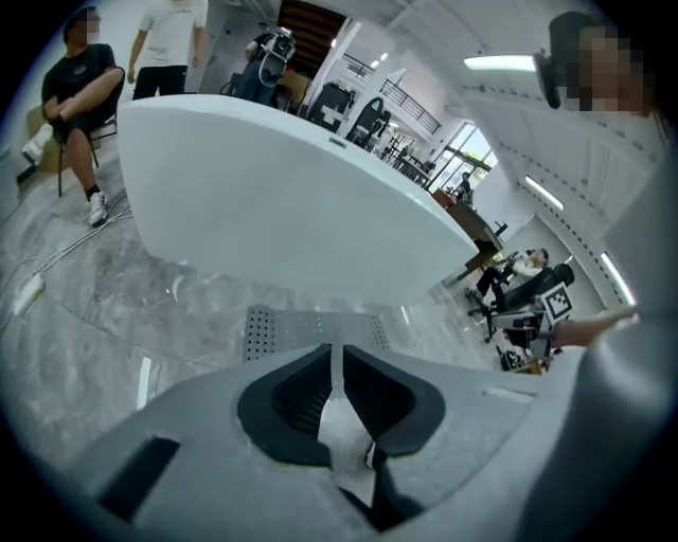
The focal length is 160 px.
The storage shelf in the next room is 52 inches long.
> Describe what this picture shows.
A fisheye view from a gripper shows its black fingers around a crumpled white item, with a large white table, a grey marbled floor and several people in a bright, high-ceilinged workspace.
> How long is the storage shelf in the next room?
52 inches
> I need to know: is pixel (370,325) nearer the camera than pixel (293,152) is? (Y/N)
N
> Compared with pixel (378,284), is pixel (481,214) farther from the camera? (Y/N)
Y
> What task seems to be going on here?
The gripper seems to be holding or picking up a crumpled white item.
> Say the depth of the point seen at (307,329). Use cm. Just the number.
61.4
